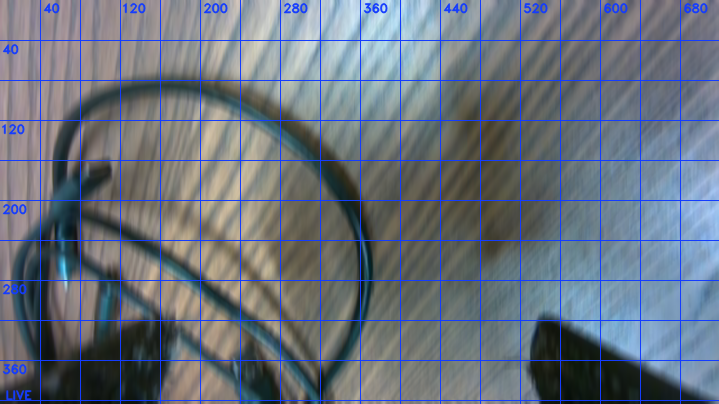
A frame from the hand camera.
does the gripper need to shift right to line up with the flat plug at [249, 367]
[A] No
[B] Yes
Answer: A
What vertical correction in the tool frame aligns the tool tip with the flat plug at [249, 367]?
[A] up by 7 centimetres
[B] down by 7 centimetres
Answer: B
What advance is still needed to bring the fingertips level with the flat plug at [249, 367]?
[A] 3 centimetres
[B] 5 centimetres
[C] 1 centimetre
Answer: B
